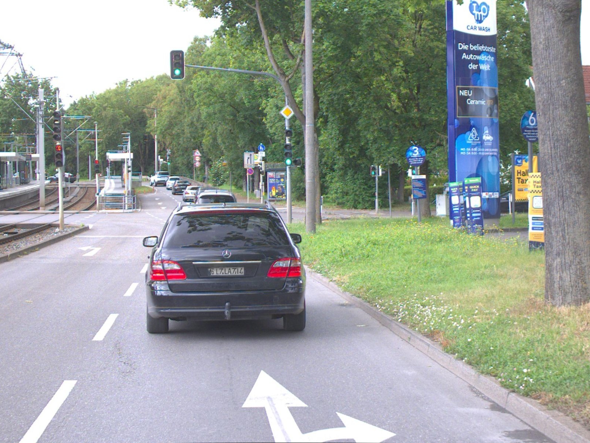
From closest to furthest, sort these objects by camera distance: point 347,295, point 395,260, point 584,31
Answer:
point 584,31 → point 347,295 → point 395,260

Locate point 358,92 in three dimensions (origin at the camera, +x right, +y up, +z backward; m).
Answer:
(2.38, 4.76, -47.16)

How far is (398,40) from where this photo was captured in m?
44.8

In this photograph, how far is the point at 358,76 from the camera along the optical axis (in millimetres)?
44525

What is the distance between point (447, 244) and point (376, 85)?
24.8m

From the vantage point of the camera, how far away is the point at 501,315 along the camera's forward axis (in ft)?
43.3

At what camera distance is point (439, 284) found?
1777cm

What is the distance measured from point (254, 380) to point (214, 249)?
244 centimetres

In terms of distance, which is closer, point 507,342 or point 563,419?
point 563,419

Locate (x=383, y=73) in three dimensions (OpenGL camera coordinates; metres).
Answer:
(3.55, 5.89, -50.78)

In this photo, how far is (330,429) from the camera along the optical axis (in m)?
8.50

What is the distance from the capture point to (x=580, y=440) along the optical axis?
24.8 ft

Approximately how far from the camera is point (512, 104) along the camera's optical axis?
43.7 m

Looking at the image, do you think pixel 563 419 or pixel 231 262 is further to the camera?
pixel 231 262

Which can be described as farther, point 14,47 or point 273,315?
point 14,47

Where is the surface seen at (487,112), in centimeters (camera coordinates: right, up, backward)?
(616, 347, -4047)

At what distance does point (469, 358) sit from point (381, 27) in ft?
99.7

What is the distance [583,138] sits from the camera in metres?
12.8

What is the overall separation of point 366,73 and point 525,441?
40.1 m

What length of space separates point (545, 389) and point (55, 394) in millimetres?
3851

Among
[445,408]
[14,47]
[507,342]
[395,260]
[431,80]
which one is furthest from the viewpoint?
[14,47]

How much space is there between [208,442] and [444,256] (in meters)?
13.9

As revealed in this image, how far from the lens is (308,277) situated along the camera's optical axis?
13.1 metres
